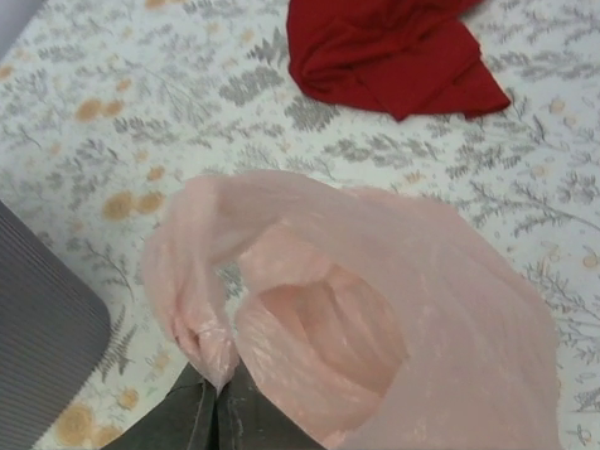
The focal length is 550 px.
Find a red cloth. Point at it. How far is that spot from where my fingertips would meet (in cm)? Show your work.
Where the fingertips would meet: at (217, 358), depth ≈ 14.9 cm
Red cloth: at (383, 48), depth ≈ 52.9 cm
Forward = object depth - fingertip depth = 52.9 - 14.9 = 38.0 cm
Right of the fingertips ≈ 16.0 cm
Down from the fingertips ≈ -25.5 cm
Straight-line distance = √(forward² + right² + down²) = √(38.0² + 16.0² + (-25.5)²) = 48.5 cm
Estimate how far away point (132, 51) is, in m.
0.717
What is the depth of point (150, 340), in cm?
49.7
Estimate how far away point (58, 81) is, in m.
0.750
